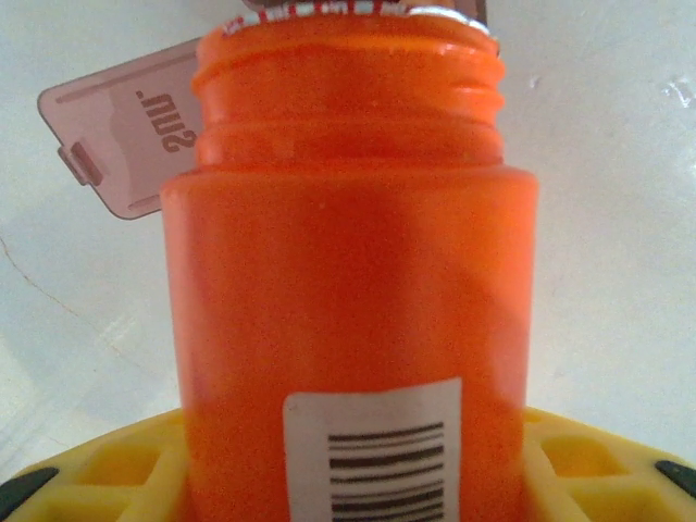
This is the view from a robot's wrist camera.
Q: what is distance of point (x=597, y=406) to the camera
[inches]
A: About 5.6 inches
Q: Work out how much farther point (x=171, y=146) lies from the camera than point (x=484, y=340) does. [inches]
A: About 1.0 inches
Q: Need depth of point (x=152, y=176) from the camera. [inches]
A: About 3.4 inches
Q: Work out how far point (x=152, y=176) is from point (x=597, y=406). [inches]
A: About 5.9 inches
